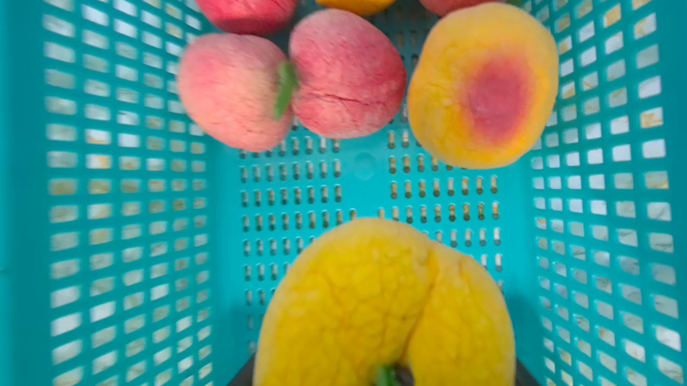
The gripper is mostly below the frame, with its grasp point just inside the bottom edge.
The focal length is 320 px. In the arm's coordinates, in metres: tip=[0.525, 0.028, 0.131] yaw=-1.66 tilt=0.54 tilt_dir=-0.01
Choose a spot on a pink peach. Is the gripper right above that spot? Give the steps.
Pink peach: at (345, 56)
Spot straight below the gripper: (373, 363)
Gap right in the image ≈ -0.016 m
Gap up in the image ≈ 0.107 m
Image right, in the arm's axes = (cos(yaw), sin(yaw)) = (cos(-1.66), sin(-1.66)) = (-0.089, -0.996)
Image up, in the arm's axes = (-sin(yaw), cos(yaw)) = (0.996, -0.089)
Move = gap right * image right + gap up * image up = -0.016 * (-0.089, -0.996) + 0.107 * (0.996, -0.089) = (0.108, 0.006) m
Target = tip + move = (0.525, 0.028) + (0.108, 0.006) = (0.633, 0.034) m
Distance to move = sqrt(0.108^2 + 0.006^2) = 0.108 m
Lined up (within 0.02 m)? 0.108 >= 0.02, so no
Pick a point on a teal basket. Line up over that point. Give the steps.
Teal basket: at (144, 230)
Spot straight below the gripper: (373, 363)
Gap right in the image ≈ -0.118 m
Gap up in the image ≈ 0.031 m
Image right, in the arm's axes = (cos(yaw), sin(yaw)) = (cos(-1.66), sin(-1.66)) = (-0.089, -0.996)
Image up, in the arm's axes = (-sin(yaw), cos(yaw)) = (0.996, -0.089)
Move = gap right * image right + gap up * image up = -0.118 * (-0.089, -0.996) + 0.031 * (0.996, -0.089) = (0.041, 0.115) m
Target = tip + move = (0.525, 0.028) + (0.041, 0.115) = (0.566, 0.143) m
Distance to move = sqrt(0.041^2 + 0.115^2) = 0.122 m
Already lined up (within 0.02 m)? 0.122 >= 0.02, so no
